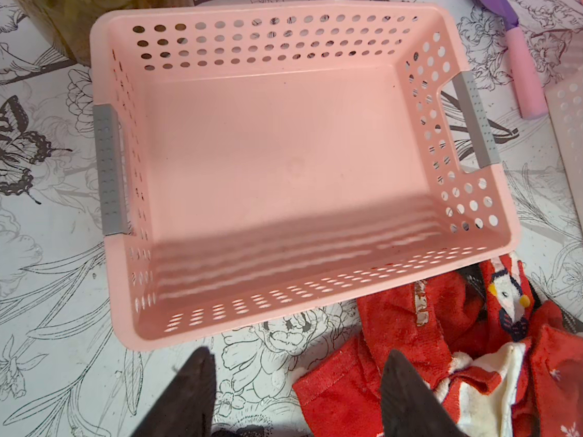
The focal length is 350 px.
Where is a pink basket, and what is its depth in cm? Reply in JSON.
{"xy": [287, 191], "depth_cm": 32.0}
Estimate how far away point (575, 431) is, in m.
0.251
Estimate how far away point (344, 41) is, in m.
0.328
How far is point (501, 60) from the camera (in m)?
0.429
